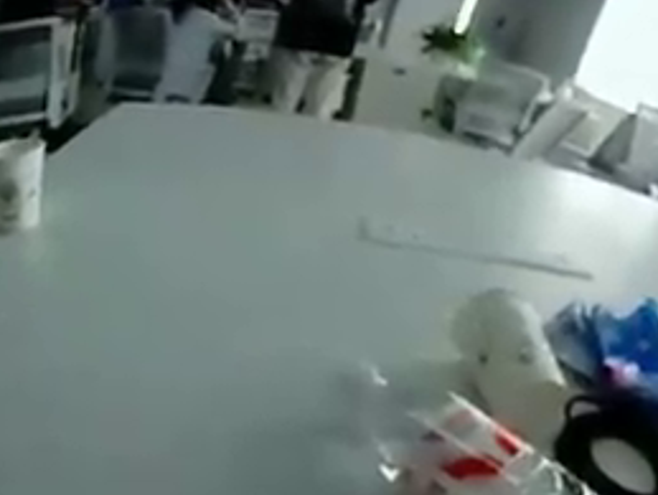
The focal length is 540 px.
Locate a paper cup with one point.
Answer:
(11,181)

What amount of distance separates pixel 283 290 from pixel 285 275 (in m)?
0.027

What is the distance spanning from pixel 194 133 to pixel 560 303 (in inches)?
25.21

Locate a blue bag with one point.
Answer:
(644, 366)

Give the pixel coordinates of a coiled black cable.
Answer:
[618,468]

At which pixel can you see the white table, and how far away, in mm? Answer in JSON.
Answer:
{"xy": [110, 430], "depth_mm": 292}

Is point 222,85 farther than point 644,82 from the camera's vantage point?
No

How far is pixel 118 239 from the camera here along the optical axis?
509 mm

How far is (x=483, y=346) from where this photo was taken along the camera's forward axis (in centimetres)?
34.5

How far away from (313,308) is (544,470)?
245mm

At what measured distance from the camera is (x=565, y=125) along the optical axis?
1857 millimetres

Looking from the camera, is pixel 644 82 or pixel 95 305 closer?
pixel 95 305

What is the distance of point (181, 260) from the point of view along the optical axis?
1.592 ft

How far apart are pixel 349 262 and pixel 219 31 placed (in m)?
2.706

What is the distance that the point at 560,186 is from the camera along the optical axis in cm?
101.9

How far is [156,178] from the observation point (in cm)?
66.9

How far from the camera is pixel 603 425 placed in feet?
1.124

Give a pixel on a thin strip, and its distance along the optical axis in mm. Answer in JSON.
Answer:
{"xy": [478, 247], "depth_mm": 622}

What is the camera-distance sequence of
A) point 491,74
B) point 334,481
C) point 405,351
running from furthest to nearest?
point 491,74 → point 405,351 → point 334,481

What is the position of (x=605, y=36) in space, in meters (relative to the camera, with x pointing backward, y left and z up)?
(-3.791, -2.074, 1.875)

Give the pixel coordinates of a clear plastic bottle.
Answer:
(471,488)

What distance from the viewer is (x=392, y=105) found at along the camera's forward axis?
127.84 inches

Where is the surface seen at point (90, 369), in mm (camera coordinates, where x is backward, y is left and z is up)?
(-338, 167, -70)
